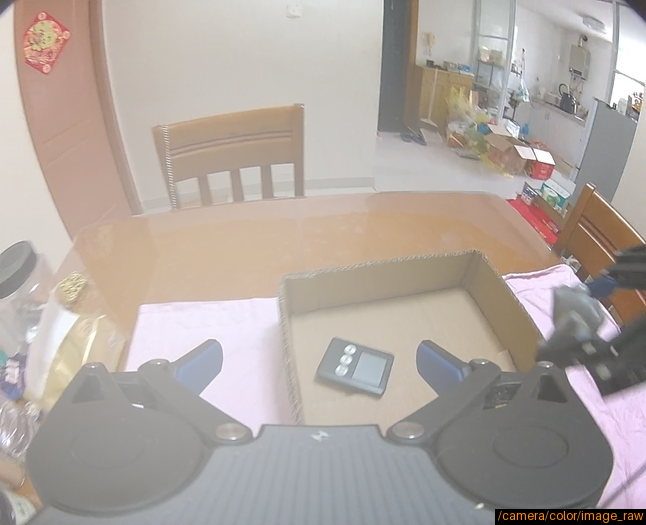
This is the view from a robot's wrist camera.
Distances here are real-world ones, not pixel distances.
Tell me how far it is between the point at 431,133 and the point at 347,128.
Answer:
A string stretched from the point at 431,133 to the point at 347,128 would measure 194.7 cm.
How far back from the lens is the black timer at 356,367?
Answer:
The z-distance from the camera to the black timer at 356,367 is 27.9 cm.
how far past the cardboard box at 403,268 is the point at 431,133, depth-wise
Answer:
Subtracting the depth of the cardboard box at 403,268 from that of the point at 431,133 gives 289.7 cm.
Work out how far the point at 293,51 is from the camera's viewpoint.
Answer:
The range from the camera to the point at 293,51 is 144.9 cm.
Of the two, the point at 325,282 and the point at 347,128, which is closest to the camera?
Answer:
In this photo, of the point at 325,282 and the point at 347,128, the one closer to the camera is the point at 325,282.
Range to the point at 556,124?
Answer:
The point at 556,124 appears at a camera distance of 290.2 cm.
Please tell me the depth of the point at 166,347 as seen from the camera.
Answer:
The point at 166,347 appears at a camera distance of 31.5 cm.
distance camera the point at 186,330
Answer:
In camera coordinates, the point at 186,330 has a depth of 33.3 cm.
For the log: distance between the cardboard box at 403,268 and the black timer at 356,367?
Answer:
From the cardboard box at 403,268 to the black timer at 356,367 it is 12.6 cm.
